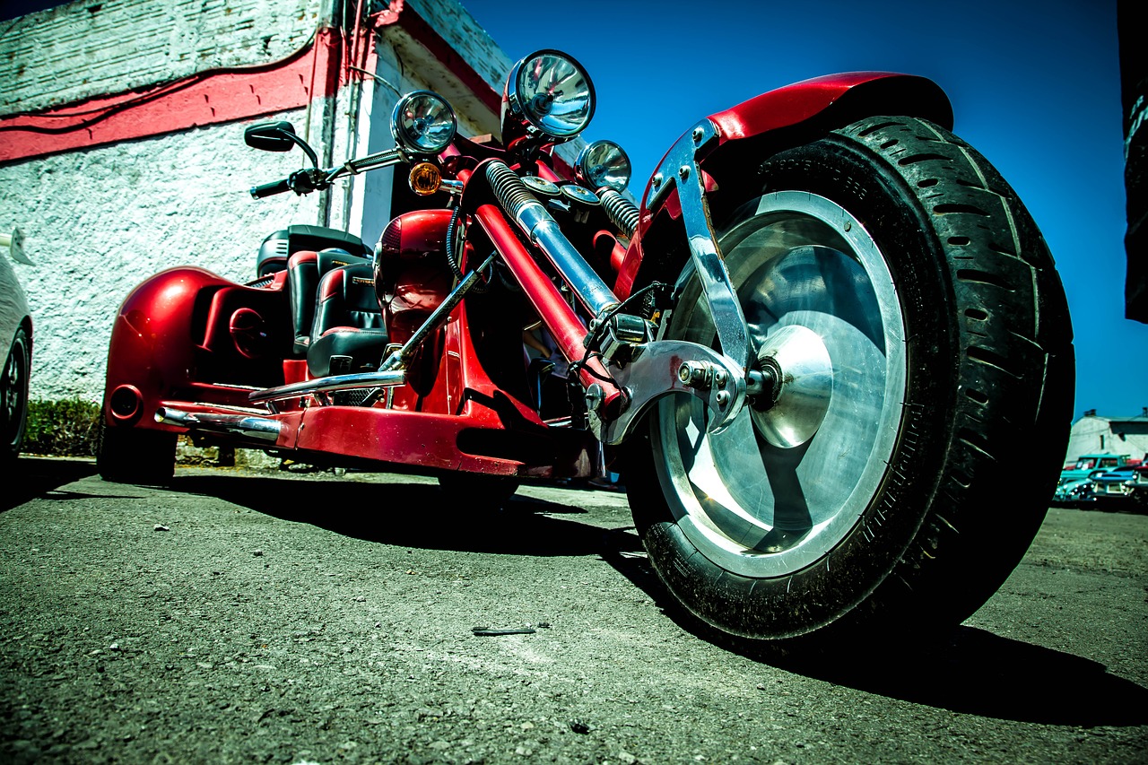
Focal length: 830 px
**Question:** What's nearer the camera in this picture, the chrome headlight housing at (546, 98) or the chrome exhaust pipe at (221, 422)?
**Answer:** the chrome headlight housing

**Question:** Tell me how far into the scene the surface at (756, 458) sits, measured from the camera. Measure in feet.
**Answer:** ~4.5 feet

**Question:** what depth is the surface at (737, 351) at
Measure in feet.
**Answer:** ~4.1 feet

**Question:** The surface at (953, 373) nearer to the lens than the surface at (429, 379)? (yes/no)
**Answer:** yes

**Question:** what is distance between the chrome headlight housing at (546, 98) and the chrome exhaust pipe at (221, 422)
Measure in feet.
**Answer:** ~4.0 feet

